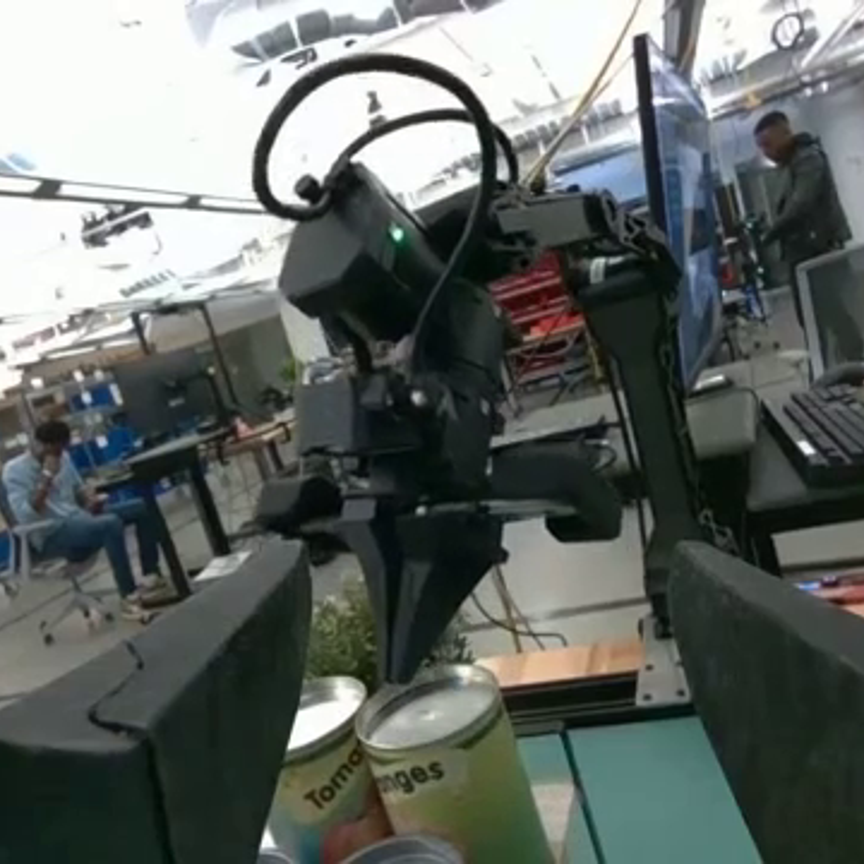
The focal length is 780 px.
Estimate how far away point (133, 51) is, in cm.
377.1
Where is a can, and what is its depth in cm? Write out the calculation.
Pixel: (433, 723)
Opposite edges: (384, 801), (519, 756)
Apparent size = sqrt((519 - 384)^2 + (801 - 756)^2) = 142 px
True size ≈ 6.1 cm
Depth = focal length * true size / apparent size = 780 * 6.1 / 142 = 33.5 cm
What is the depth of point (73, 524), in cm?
460.2
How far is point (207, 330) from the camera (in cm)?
523.9
